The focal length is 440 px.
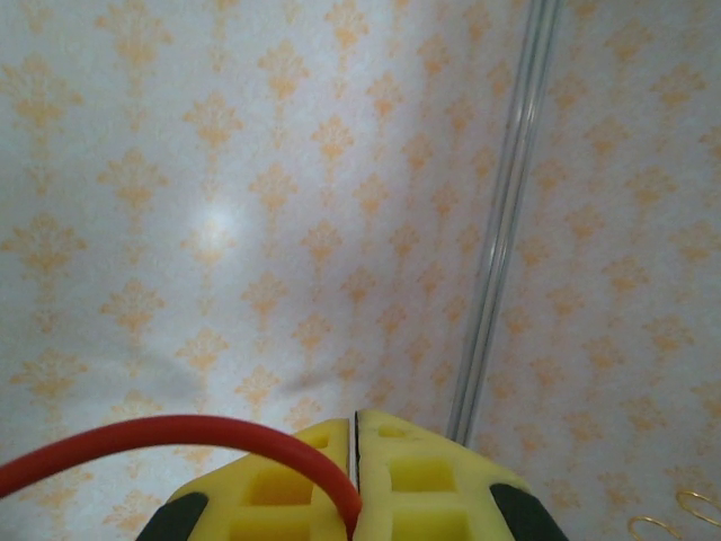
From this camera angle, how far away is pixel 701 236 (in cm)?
54.4

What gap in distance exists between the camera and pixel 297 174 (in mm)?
504

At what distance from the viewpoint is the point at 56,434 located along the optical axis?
0.423m

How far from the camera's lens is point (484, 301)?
76.6cm

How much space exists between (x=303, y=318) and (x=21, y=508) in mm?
336

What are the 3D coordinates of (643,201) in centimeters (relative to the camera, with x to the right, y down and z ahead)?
(38.7, -9.4, 58.9)

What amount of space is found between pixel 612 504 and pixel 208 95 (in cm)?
75.9

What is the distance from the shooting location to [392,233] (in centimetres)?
61.9

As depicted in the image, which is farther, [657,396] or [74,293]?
[657,396]

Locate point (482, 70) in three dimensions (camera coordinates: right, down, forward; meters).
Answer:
(0.184, -0.290, 0.635)

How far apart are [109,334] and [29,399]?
0.281 feet

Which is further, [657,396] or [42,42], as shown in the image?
[657,396]

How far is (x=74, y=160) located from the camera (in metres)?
0.371

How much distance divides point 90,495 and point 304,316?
29.6cm

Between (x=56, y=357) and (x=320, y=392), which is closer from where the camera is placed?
(x=56, y=357)

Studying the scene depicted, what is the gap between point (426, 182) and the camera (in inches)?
24.84

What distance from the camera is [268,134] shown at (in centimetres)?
47.0

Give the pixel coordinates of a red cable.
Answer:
[169, 431]
